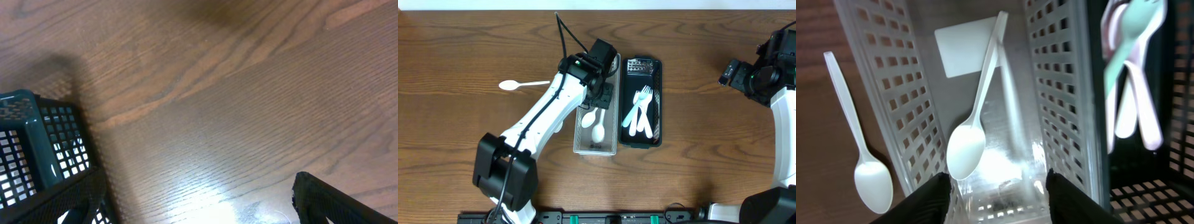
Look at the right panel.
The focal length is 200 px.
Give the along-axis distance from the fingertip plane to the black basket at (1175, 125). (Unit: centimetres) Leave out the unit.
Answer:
10.9
